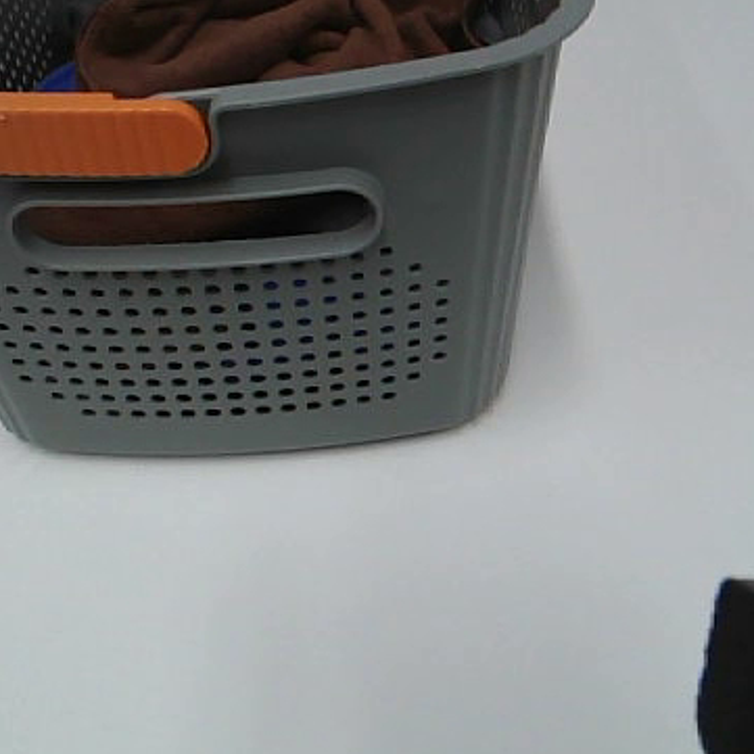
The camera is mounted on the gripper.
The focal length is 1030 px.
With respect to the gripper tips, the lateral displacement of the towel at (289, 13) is 1.1 cm to the left.
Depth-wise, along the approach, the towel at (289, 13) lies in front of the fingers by 37.7 cm.
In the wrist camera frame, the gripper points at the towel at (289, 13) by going up.
